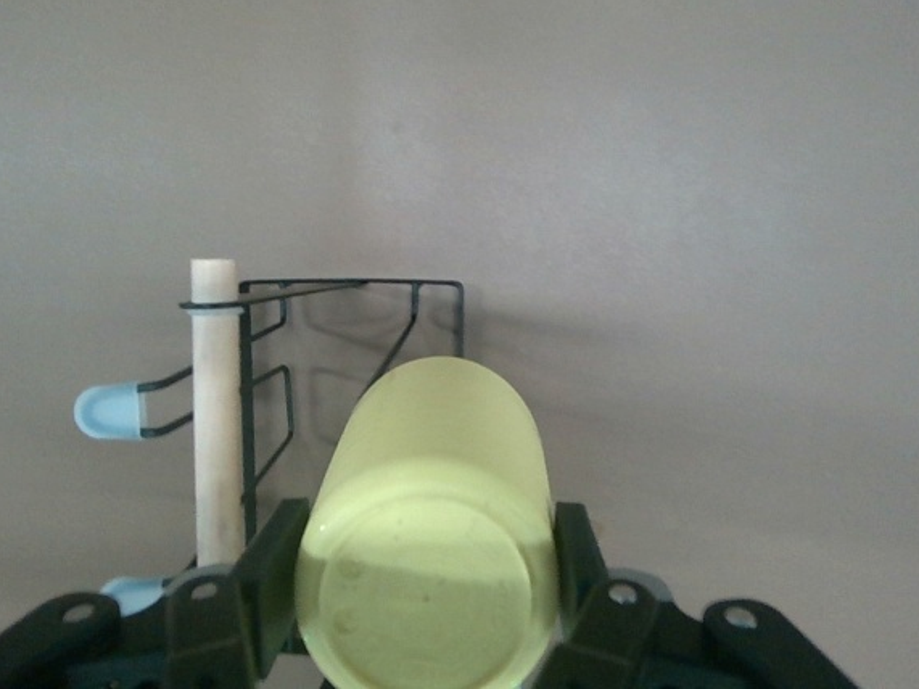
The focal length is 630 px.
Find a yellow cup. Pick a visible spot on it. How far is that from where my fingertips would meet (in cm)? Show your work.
Where the fingertips would meet: at (436, 532), depth ≈ 16.4 cm
Yellow cup: at (425, 585), depth ≈ 12.8 cm
Forward = object depth − fingertip depth = 12.8 − 16.4 = -3.6 cm
Right of the fingertips ≈ 0.0 cm
Down from the fingertips ≈ -0.2 cm
Straight-line distance = √(forward² + right² + down²) = √((-3.6)² + 0.0² + (-0.2)²) = 3.6 cm
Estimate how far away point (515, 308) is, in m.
0.362
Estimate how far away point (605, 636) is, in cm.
10.1
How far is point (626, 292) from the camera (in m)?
0.357
